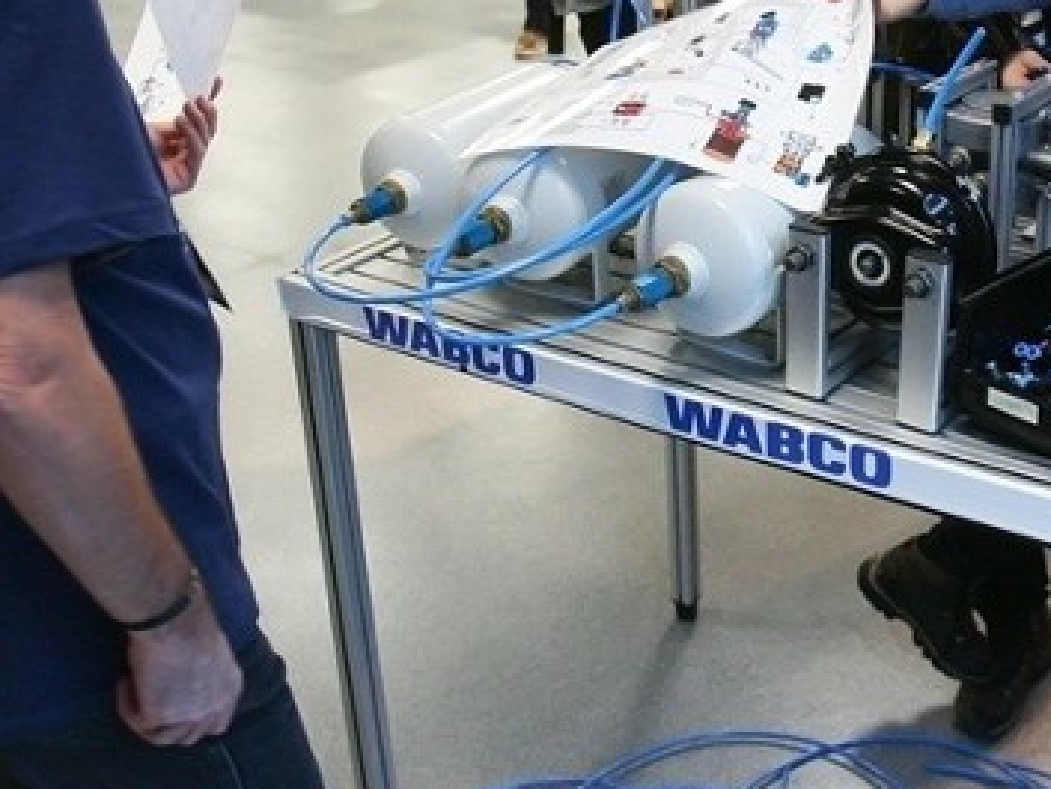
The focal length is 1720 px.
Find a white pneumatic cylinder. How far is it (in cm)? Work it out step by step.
Pixel: (442, 150)
Opposite edges: (382, 224), (522, 66)
Span in pixels = sqrt((522 - 382)^2 + (224 - 66)^2) = 211 px
True span ≈ 19.2 cm
Distance = focal length * true span / span in pixels = 1720 * 19.2 / 211 = 156.5 cm
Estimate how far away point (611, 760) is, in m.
2.067
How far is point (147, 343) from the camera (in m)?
1.187
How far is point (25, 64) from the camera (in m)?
1.066
